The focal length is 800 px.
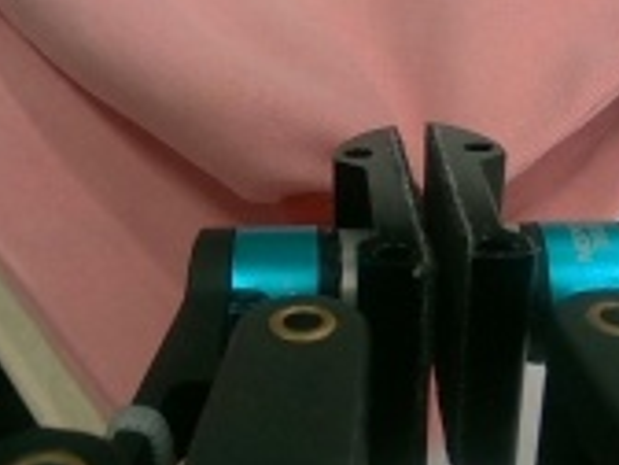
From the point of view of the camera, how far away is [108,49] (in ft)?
0.59

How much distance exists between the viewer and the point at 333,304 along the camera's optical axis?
7.7cm

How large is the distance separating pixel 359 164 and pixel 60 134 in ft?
0.34

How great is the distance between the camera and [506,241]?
0.278 ft

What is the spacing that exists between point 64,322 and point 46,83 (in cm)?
7.3

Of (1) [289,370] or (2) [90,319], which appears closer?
(1) [289,370]

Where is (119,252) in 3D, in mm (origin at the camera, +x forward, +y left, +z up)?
(167, 39, -4)

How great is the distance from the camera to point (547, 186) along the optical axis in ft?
0.56

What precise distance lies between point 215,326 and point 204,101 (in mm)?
89

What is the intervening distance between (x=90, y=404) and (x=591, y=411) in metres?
0.10

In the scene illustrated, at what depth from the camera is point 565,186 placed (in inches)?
6.75

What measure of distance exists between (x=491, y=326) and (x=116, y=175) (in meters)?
0.12

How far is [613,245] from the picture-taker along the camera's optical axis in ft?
0.29

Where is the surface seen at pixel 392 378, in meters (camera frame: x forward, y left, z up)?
(0.090, -0.009, -0.016)

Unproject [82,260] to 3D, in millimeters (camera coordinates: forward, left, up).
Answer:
(167, 47, -6)

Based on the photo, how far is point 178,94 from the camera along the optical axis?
6.58 inches

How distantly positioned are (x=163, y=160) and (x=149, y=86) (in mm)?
19

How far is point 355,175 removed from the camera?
110mm

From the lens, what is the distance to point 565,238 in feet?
0.29
